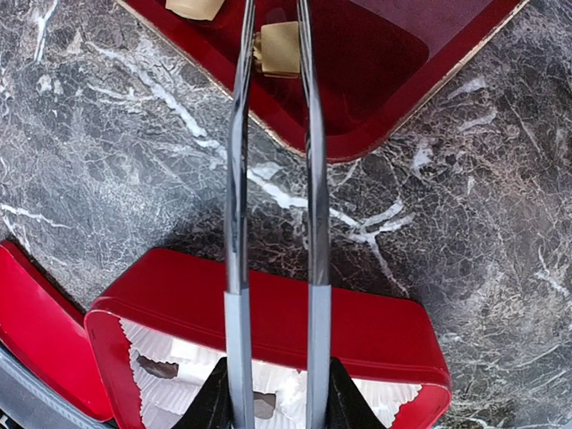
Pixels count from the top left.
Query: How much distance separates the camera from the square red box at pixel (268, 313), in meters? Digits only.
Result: 0.136
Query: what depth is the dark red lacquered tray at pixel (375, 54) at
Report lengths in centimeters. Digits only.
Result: 11.6
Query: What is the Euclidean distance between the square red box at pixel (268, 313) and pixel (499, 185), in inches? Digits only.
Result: 5.2
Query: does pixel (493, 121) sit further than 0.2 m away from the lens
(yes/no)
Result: No
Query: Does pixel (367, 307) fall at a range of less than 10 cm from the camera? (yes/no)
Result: No
